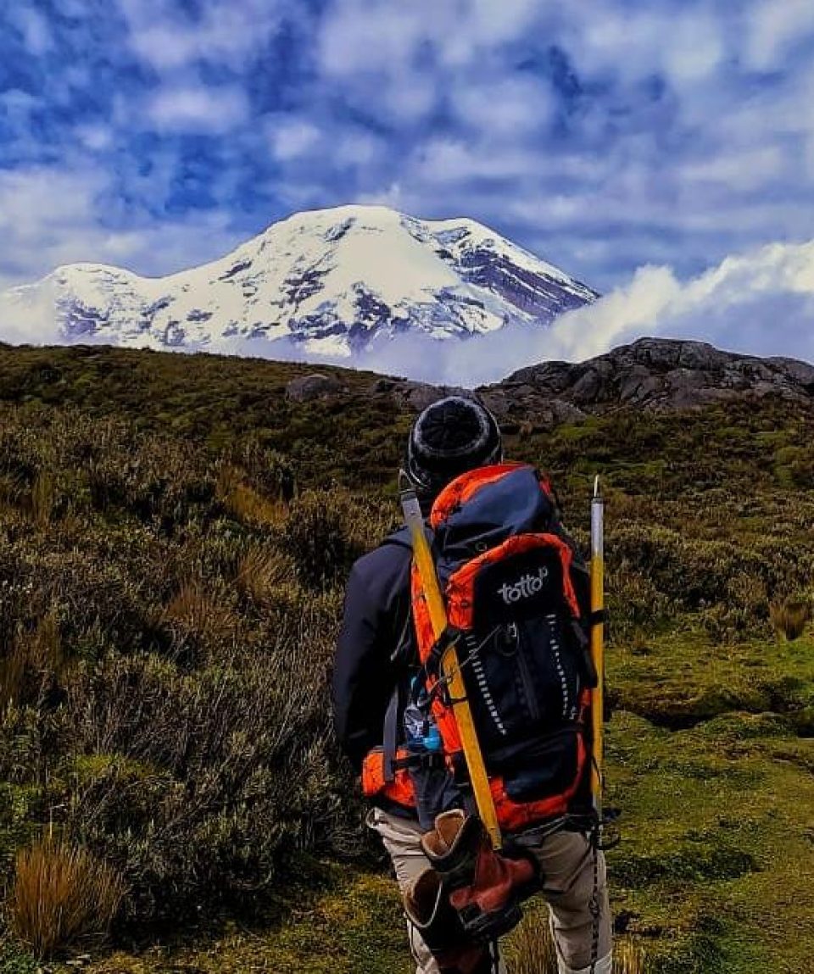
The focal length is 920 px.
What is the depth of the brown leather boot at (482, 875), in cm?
232.8
